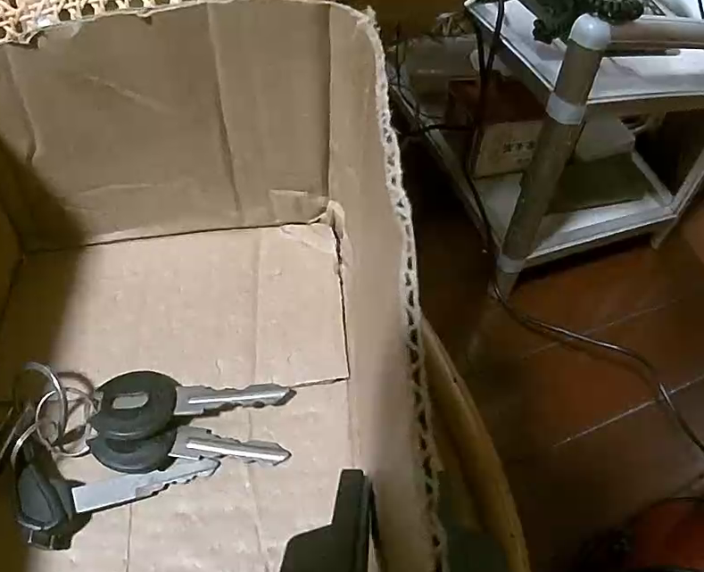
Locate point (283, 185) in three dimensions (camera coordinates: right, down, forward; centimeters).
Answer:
(-2.7, -4.0, 21.3)

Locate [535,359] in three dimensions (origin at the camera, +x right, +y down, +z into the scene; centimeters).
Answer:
(24.3, 9.4, 69.7)

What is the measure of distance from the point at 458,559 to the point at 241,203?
0.563ft

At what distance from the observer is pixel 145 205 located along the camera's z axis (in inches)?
8.52

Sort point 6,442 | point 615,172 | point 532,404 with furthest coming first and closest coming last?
point 615,172 → point 532,404 → point 6,442

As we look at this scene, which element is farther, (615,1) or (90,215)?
(615,1)

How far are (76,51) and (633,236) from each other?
76.9 centimetres

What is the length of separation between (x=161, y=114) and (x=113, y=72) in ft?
0.080

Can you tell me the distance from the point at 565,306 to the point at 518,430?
20.3cm

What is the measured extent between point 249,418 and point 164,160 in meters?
0.102

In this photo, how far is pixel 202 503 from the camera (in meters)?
0.167

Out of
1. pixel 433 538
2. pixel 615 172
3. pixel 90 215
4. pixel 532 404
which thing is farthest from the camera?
pixel 615 172

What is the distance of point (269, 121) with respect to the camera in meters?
0.191

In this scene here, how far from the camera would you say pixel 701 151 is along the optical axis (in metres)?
0.635

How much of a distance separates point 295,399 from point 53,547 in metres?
0.103

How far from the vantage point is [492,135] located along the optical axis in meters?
0.719

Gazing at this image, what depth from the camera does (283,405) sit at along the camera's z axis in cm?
18.7

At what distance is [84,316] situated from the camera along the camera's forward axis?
208 millimetres

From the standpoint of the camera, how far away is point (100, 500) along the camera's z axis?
16.4 cm

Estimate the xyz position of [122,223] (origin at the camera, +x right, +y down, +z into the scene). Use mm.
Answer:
(-99, -29, 223)

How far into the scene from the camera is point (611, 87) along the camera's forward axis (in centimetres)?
47.7

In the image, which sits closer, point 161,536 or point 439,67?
point 161,536

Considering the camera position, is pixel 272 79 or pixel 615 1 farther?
pixel 615 1
